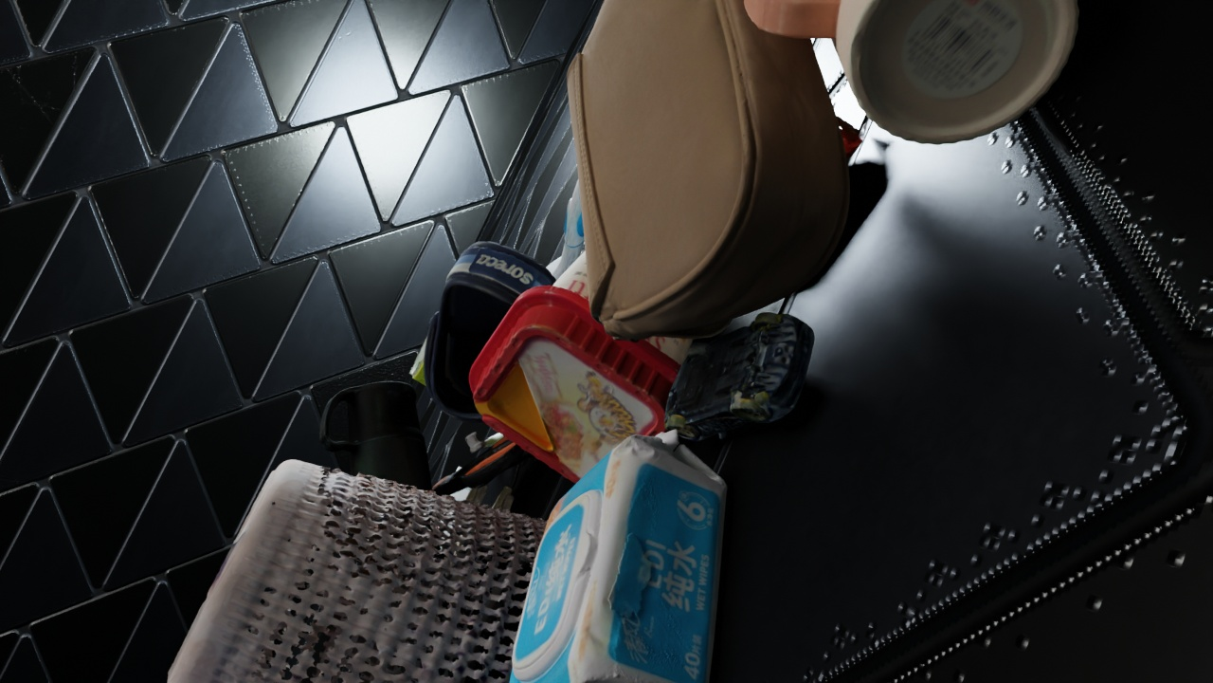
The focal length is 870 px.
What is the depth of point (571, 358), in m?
0.469
